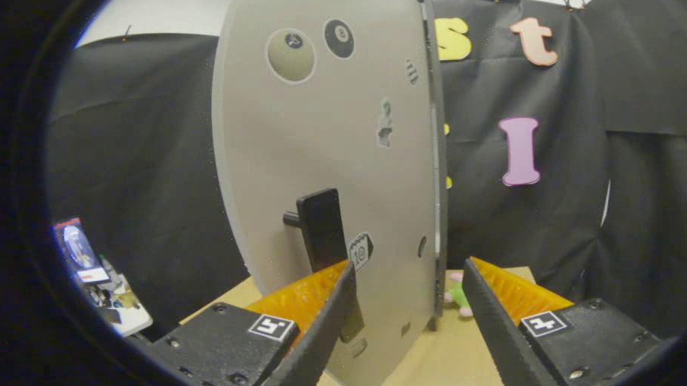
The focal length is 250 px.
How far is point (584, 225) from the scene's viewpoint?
71.1 cm

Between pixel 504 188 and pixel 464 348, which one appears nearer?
pixel 464 348

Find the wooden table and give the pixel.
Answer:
[429,376]

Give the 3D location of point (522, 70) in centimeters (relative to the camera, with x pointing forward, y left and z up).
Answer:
(69.7, -71.7, 59.2)

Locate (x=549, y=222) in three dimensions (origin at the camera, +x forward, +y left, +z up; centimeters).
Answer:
(79.8, -88.8, -17.6)

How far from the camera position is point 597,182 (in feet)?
2.110

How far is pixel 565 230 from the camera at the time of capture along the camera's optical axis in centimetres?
76.6

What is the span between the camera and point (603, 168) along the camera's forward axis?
24.02 inches

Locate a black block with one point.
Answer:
(591, 339)

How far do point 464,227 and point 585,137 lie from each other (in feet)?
2.424

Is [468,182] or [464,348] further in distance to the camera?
[468,182]

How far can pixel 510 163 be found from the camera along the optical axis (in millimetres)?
821

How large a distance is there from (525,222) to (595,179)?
0.423 m

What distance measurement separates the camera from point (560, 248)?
31.23 inches

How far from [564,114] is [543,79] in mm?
200

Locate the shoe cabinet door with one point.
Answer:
[320,143]

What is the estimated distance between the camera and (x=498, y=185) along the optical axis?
0.868 meters

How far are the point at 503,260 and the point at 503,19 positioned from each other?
132.1cm

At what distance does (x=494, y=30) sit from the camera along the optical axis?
0.693m
